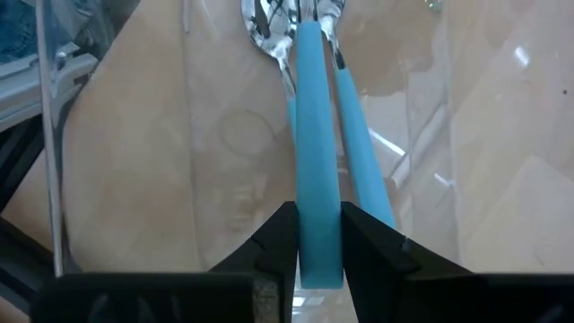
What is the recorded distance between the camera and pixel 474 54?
16.1cm

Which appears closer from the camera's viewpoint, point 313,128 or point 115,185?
point 313,128

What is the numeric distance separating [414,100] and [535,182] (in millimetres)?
81

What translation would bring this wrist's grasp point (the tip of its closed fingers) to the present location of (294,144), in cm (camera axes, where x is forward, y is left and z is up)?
(5.3, 0.7, 3.0)

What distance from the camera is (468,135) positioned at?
6.33 inches

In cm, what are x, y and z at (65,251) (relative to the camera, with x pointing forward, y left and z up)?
(17.1, 13.3, -5.3)

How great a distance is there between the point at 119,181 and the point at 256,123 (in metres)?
0.088

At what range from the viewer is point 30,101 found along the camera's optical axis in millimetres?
152

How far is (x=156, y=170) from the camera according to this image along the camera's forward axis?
16.9cm

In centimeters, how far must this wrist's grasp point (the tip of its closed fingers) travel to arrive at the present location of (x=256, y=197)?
6.4

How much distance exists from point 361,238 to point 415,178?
9.9cm

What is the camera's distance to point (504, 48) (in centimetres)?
16.0

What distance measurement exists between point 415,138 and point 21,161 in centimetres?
23.2

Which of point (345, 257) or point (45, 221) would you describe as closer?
point (345, 257)

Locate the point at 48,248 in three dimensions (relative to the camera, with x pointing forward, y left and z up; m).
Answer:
(0.172, 0.144, -0.051)

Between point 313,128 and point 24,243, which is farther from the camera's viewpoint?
point 24,243

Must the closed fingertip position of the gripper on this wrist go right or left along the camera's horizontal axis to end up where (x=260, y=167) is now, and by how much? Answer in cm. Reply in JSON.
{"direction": "left", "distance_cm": 2.7}

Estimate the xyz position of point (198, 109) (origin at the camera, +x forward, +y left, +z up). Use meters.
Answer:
(0.168, 0.052, 0.031)

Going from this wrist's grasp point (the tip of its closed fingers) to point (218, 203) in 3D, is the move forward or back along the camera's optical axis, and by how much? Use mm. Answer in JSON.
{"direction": "forward", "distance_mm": 58}

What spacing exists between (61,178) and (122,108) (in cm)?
5.7

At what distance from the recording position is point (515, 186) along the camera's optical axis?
0.524ft

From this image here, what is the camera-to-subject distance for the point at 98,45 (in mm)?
171

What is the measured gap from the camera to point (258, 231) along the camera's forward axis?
78mm

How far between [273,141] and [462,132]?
4.17 inches

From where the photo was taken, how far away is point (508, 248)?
160 mm
